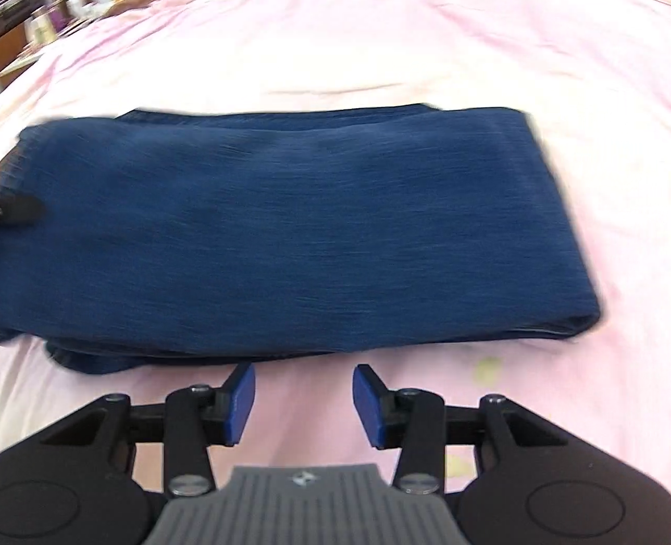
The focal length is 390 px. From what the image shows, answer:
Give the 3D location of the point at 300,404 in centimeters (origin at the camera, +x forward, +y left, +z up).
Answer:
(22.2, 2.0, -7.7)

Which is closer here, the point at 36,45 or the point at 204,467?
the point at 204,467

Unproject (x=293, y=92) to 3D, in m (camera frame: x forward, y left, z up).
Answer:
(0.396, 0.044, 0.197)

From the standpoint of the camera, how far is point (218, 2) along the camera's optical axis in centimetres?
63.2

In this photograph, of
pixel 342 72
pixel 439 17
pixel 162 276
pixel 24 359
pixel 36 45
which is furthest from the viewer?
pixel 36 45

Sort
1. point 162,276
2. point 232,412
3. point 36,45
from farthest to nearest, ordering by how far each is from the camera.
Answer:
point 36,45 > point 162,276 > point 232,412

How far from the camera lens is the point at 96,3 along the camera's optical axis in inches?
41.93

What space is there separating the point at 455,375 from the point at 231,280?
0.456ft

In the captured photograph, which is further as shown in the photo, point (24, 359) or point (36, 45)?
point (36, 45)

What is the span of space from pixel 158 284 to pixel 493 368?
19.5 centimetres

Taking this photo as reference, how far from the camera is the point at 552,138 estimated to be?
12.50 inches

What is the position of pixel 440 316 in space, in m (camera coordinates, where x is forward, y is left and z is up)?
(0.188, -0.052, -0.021)

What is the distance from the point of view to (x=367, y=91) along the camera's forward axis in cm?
38.1

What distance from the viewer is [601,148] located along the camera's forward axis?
306mm

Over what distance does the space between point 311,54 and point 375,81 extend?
110 millimetres

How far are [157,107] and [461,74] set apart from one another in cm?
36.4

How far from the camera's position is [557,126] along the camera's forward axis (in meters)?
0.325

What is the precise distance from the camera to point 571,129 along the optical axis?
0.322 m

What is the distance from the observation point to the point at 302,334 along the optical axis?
7.26 inches

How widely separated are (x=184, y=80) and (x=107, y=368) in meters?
0.408

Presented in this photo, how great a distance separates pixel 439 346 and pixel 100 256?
0.666 feet

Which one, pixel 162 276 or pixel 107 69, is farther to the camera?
pixel 107 69

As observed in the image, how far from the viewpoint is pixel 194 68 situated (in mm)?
464
